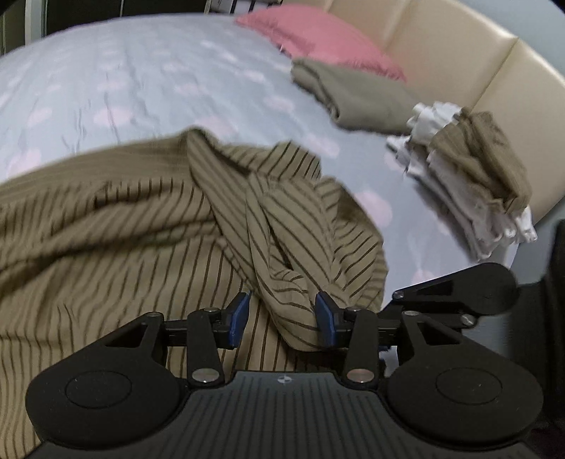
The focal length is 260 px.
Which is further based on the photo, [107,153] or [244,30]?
[244,30]

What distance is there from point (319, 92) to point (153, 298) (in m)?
0.485

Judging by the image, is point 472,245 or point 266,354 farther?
point 472,245

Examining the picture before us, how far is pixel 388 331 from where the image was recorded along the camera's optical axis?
0.293 ft

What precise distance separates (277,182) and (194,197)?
0.084 meters

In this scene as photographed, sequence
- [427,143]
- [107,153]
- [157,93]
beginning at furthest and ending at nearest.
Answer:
1. [427,143]
2. [157,93]
3. [107,153]

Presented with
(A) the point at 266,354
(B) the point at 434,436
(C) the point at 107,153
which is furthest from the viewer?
(C) the point at 107,153

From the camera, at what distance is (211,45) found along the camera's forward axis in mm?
562

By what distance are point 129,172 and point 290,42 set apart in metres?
0.795

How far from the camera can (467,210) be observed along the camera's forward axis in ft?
1.205

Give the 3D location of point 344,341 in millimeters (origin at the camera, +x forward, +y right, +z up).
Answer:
(96, 22, -43)

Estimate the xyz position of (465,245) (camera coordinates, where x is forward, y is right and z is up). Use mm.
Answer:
(373, 298, -20)

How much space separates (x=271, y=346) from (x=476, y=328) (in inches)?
5.80

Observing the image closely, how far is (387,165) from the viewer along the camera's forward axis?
41.0 cm

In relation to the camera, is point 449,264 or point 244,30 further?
point 244,30

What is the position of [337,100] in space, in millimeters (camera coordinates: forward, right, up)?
(446, 90, 251)

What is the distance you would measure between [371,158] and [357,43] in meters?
0.642

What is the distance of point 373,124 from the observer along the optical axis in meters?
0.462

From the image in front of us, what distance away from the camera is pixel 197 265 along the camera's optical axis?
0.203 m

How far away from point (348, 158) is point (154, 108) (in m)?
0.302

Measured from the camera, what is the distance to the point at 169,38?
55.0cm

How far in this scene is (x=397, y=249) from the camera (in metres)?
0.298

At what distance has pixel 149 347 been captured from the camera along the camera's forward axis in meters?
0.067
